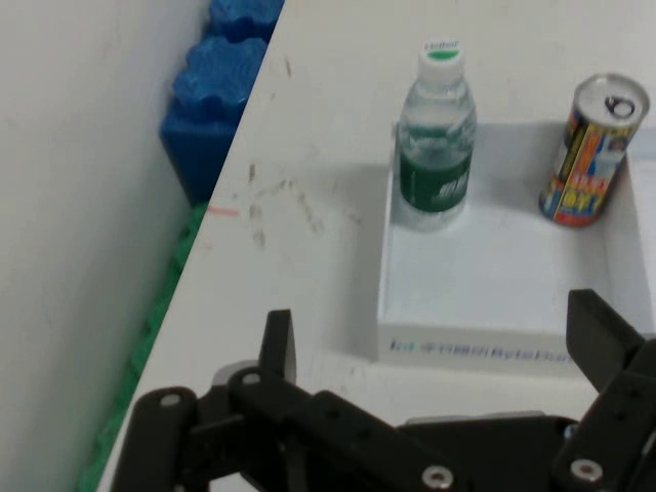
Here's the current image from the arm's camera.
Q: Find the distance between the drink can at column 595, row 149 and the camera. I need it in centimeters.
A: The camera is separated from the drink can at column 595, row 149 by 47.4 centimeters.
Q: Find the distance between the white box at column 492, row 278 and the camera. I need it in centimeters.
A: The camera is separated from the white box at column 492, row 278 by 53.8 centimeters.
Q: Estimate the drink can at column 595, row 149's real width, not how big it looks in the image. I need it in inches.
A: A gripper closing on the drink can at column 595, row 149 needs an opening of about 1.9 inches.
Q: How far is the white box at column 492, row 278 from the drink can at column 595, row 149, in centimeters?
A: A straight line from the white box at column 492, row 278 to the drink can at column 595, row 149 would be 13.4 centimeters long.
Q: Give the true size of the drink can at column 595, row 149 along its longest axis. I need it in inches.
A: The real-world length of the drink can at column 595, row 149 comes to approximately 5.4 inches.
